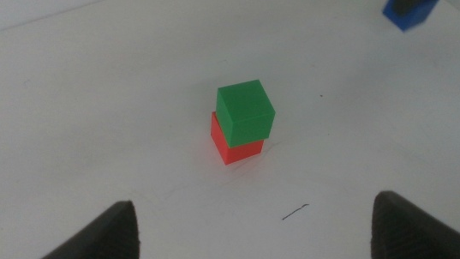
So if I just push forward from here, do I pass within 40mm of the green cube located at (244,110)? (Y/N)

N

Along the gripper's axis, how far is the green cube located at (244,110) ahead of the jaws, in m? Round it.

0.30m more.

